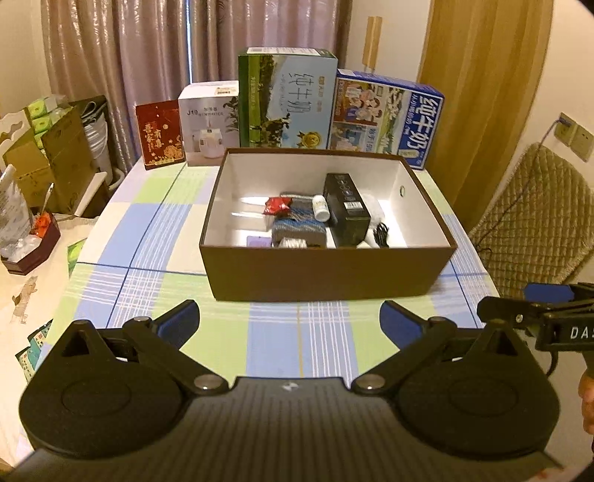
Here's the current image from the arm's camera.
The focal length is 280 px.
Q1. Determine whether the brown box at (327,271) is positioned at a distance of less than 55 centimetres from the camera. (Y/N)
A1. Y.

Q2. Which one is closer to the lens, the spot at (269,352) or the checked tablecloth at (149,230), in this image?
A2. The spot at (269,352).

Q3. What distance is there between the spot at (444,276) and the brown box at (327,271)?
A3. About 25.3 centimetres.

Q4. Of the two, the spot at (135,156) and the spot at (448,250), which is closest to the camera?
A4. The spot at (448,250).

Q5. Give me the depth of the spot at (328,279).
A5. About 35.1 centimetres.

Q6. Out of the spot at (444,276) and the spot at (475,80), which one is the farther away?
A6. The spot at (475,80).

